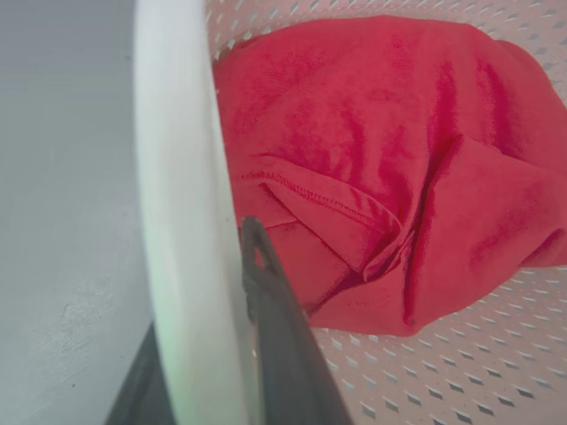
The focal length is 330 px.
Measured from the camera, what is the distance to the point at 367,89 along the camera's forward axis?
208 mm

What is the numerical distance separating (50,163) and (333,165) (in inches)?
11.66

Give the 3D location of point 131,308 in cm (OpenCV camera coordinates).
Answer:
(-16.1, 10.3, 32.8)

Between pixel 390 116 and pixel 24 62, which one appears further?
pixel 24 62

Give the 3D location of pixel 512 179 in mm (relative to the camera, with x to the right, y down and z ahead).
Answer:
(143, -21, 220)

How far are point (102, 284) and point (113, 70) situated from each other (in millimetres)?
236

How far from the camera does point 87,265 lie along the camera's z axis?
12.51 inches

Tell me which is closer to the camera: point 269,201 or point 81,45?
point 269,201

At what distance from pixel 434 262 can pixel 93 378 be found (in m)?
0.336

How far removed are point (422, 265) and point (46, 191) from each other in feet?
1.162

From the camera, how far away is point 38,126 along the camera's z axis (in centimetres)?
31.0

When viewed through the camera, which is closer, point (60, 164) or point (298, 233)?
point (298, 233)

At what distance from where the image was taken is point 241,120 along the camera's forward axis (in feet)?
0.687

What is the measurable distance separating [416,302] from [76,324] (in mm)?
318

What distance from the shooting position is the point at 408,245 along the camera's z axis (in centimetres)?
22.8

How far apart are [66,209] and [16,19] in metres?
0.213

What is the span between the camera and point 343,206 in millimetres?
210

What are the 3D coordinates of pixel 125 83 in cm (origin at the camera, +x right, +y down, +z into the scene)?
(-17.5, -14.5, 33.9)

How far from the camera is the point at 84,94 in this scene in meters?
0.325

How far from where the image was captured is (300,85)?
0.205m

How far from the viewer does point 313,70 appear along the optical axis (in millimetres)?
207
